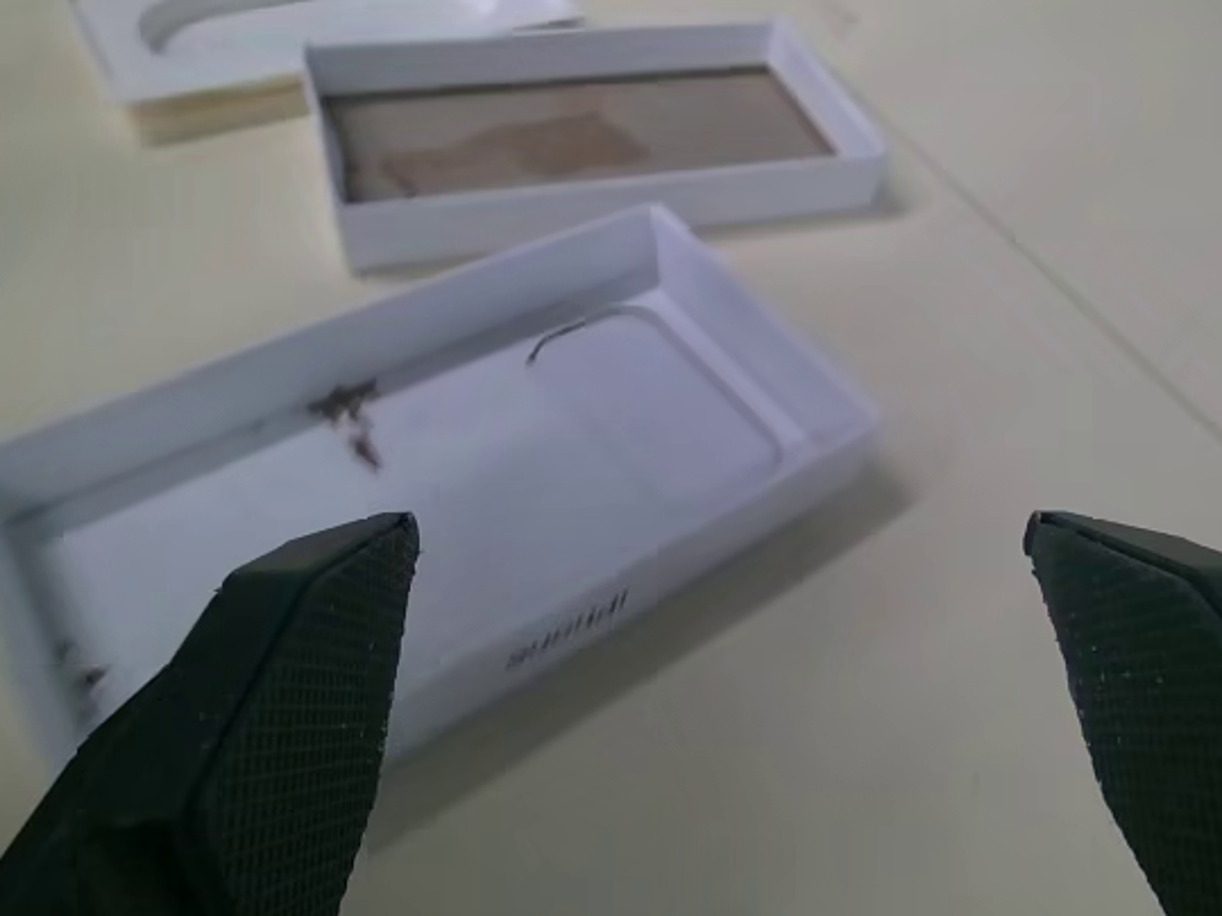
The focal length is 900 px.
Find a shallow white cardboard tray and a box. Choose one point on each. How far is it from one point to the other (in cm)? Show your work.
Shallow white cardboard tray: pixel (595, 416), depth ≈ 23.3 cm
Box: pixel (468, 148), depth ≈ 30.3 cm
Gap across the image ≈ 10.7 cm
Depth gap = 30.3 - 23.3 = 7.0 cm
Distance = √(gap across the image² + depth gap²) = √(10.7² + 7.0²) = 12.8 cm
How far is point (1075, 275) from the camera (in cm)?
29.1
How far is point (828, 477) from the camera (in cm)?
21.6
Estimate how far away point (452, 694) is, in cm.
17.5
